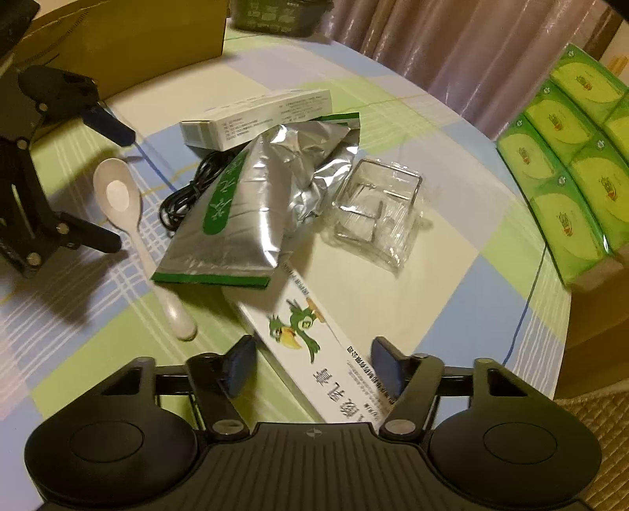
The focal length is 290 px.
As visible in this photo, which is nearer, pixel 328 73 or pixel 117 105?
pixel 117 105

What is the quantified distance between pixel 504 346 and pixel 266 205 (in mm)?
216

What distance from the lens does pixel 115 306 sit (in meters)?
0.15

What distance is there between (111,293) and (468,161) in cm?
41.1

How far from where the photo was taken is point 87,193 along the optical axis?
0.601 feet

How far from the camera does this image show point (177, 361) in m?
0.15

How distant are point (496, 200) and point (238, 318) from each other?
1.063ft

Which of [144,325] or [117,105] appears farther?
[117,105]

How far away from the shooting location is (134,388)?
0.07m

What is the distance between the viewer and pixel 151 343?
14.9cm

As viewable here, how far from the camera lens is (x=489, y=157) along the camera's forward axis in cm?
35.9

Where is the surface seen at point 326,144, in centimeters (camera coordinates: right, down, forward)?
(0.9, -9.4, 20.4)

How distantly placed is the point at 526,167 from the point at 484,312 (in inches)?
10.53

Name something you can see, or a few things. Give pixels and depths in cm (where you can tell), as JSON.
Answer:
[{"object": "clear plastic tray", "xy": [374, 212]}, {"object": "green bird", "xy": [314, 349], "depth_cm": 14.2}, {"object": "cardboard container", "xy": [130, 35]}]

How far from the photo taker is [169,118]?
9.58 inches

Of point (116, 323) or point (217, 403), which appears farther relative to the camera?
point (116, 323)

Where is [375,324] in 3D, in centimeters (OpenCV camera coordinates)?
(4.1, 3.5, 18.9)

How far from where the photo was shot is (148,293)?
0.533 ft
